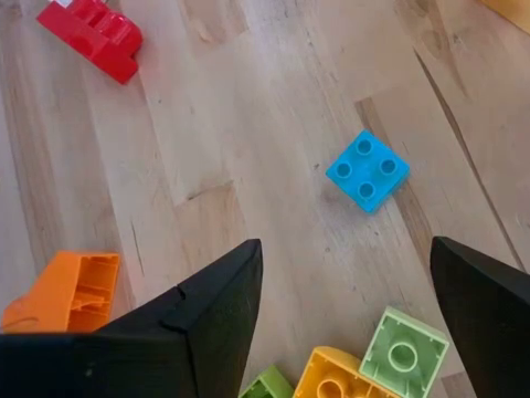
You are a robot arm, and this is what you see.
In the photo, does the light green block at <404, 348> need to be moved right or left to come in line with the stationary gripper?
left
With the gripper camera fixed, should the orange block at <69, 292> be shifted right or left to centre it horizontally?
right
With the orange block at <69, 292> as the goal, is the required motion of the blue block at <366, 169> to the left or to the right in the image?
left
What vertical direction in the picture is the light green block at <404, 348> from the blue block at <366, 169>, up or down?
down
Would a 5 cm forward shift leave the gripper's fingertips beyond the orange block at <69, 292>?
no
